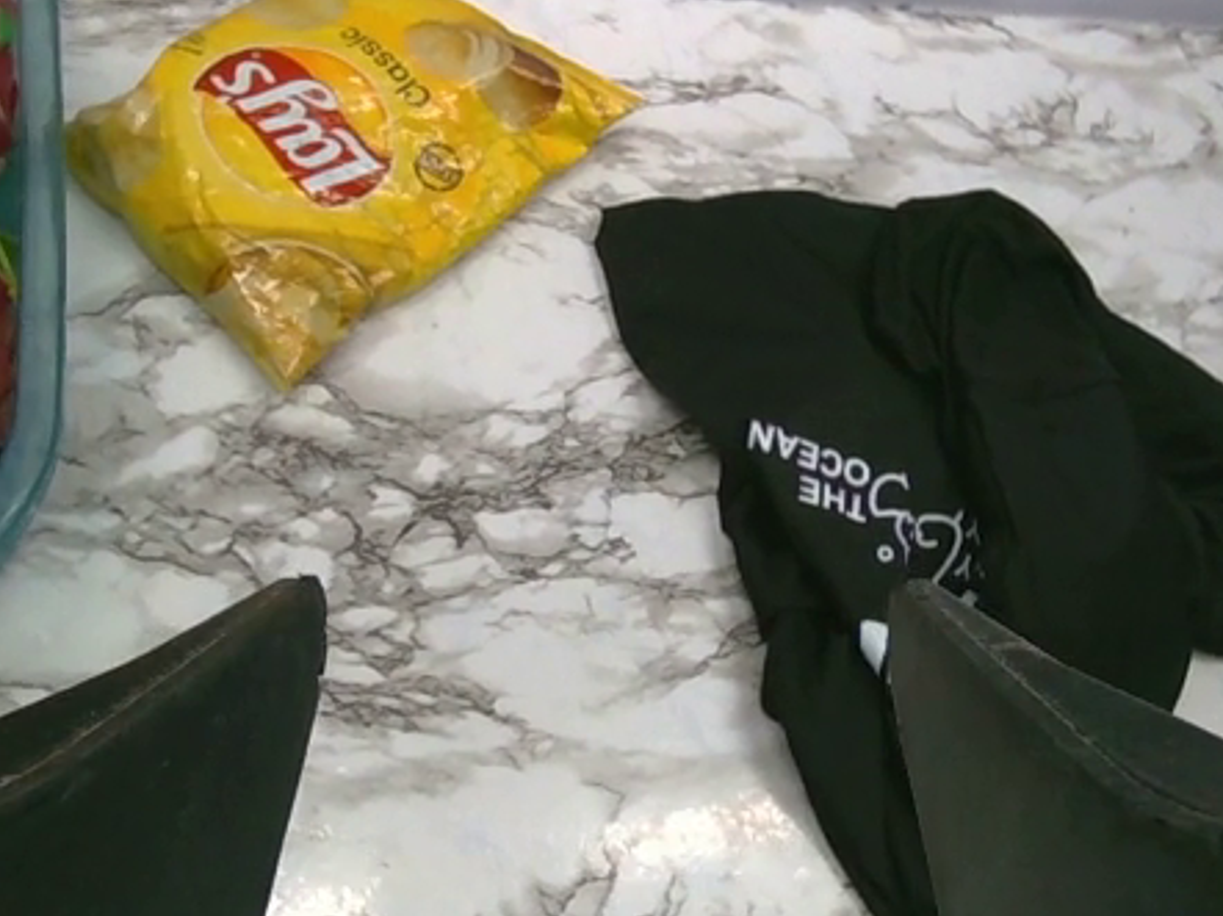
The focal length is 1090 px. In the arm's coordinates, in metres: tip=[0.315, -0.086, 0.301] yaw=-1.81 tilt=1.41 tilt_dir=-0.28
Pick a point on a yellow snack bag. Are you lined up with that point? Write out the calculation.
Yellow snack bag: pixel (305, 159)
Spot straight below the gripper: (445, 913)
Offset right in the picture ≈ -0.092 m
Offset up in the picture ≈ 0.302 m
Picture right, in the arm's axes = (cos(yaw), sin(yaw)) = (cos(-1.81), sin(-1.81)) = (-0.237, -0.972)
Picture up, in the arm's axes = (-sin(yaw), cos(yaw)) = (0.972, -0.237)
Move = offset right * picture right + offset up * picture up = -0.092 * (-0.237, -0.972) + 0.302 * (0.972, -0.237) = (0.315, 0.018) m
Goal = tip + move = (0.315, -0.086) + (0.315, 0.018) = (0.630, -0.068) m
Length of the move = sqrt(0.315^2 + 0.018^2) = 0.316 m
Lined up (within 0.02 m)? 0.316 >= 0.02, so no
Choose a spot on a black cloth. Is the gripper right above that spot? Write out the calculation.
Black cloth: pixel (914, 388)
Spot straight below the gripper: (445, 913)
Offset right in the picture ≈ 0.202 m
Offset up in the picture ≈ 0.241 m
Picture right, in the arm's axes = (cos(yaw), sin(yaw)) = (cos(-1.81), sin(-1.81)) = (-0.237, -0.972)
Picture up, in the arm's axes = (-sin(yaw), cos(yaw)) = (0.972, -0.237)
Move = offset right * picture right + offset up * picture up = 0.202 * (-0.237, -0.972) + 0.241 * (0.972, -0.237) = (0.186, -0.253) m
Goal = tip + move = (0.315, -0.086) + (0.186, -0.253) = (0.501, -0.339) m
Length of the move = sqrt(0.186^2 + (-0.253)^2) = 0.314 m
Lined up (within 0.02 m)? 0.314 >= 0.02, so no
